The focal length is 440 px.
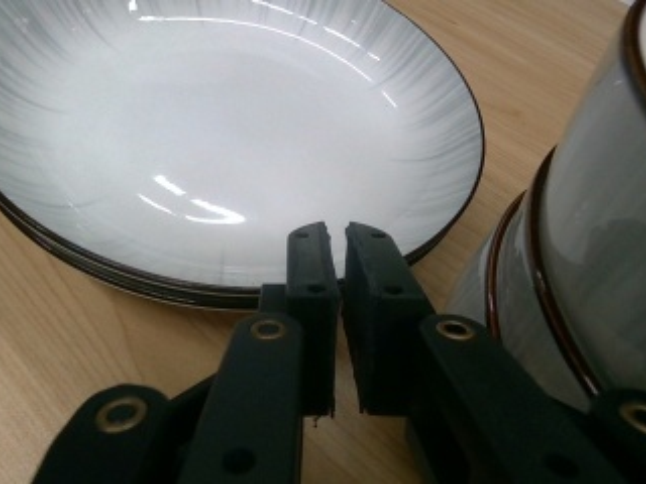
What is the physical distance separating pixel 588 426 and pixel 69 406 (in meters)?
0.121

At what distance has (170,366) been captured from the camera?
0.422 feet

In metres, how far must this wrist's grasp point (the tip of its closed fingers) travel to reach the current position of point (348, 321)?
0.020

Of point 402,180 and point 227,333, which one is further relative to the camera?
point 402,180

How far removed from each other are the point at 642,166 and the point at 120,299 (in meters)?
0.134

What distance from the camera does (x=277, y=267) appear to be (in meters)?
0.138

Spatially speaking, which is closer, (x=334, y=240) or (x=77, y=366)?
(x=77, y=366)

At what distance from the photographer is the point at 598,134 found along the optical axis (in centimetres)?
6.8

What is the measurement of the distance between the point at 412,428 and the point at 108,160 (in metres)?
0.135

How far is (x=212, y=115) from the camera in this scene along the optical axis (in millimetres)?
183

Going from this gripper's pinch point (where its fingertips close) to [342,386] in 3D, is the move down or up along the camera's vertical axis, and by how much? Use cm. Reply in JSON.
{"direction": "down", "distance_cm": 3.6}

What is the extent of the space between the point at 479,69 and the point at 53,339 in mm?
267

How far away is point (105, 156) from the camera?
15.3cm

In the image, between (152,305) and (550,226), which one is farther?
(152,305)

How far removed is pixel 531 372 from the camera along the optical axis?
0.072m

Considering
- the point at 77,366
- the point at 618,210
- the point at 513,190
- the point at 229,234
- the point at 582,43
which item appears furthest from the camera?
the point at 582,43

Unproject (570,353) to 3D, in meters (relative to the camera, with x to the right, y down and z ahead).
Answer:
(0.035, 0.016, 0.065)

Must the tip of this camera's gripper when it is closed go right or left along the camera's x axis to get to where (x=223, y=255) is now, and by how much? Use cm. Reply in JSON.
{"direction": "left", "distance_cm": 3.4}

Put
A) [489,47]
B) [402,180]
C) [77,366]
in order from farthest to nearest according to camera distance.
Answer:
[489,47], [402,180], [77,366]

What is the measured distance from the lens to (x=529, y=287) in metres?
0.071

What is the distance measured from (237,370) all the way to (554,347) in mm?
46

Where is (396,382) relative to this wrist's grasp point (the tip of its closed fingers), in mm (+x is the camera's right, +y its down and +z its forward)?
(12, 19, -33)

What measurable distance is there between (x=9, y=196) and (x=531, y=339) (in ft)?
0.388

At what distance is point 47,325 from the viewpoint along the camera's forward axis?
0.126 metres

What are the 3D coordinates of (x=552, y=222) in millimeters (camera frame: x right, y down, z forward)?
(36, -3, 73)

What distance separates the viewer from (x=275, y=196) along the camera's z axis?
0.164 meters

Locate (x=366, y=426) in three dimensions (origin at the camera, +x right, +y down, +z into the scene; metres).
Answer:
(0.013, 0.055, 0.132)
